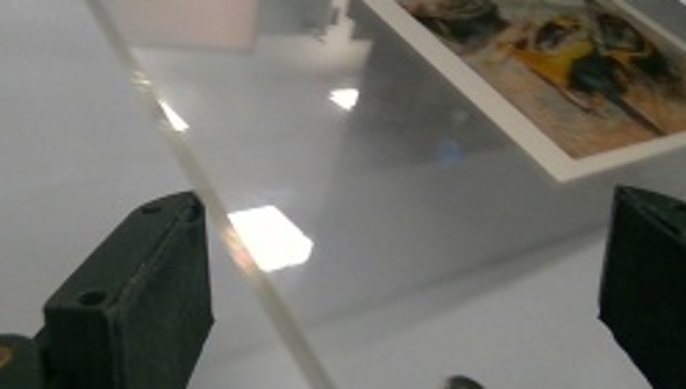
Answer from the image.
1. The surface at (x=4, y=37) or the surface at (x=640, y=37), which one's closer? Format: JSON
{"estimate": "surface at (x=4, y=37)"}
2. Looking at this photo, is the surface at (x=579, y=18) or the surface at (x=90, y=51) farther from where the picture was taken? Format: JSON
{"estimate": "surface at (x=579, y=18)"}
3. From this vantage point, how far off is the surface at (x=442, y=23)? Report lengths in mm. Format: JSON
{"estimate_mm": 196}
